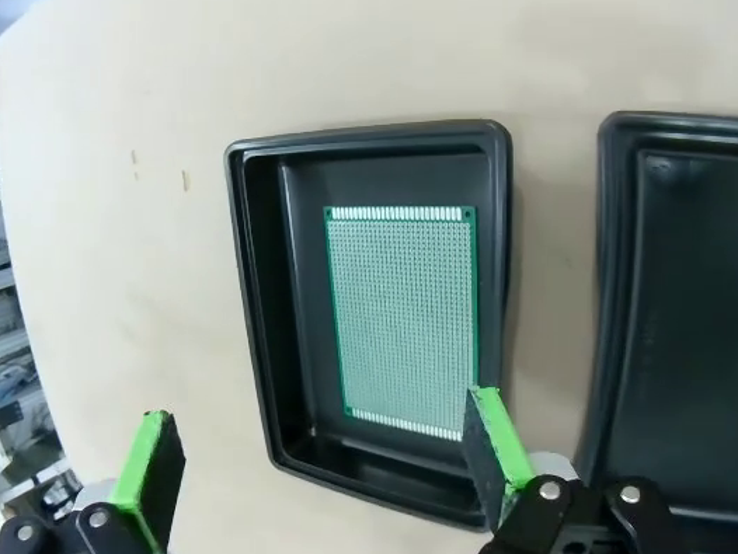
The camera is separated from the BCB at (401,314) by 10 in.
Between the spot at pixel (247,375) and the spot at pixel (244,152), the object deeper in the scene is the spot at pixel (247,375).
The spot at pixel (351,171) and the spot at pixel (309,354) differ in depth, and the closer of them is the spot at pixel (351,171).
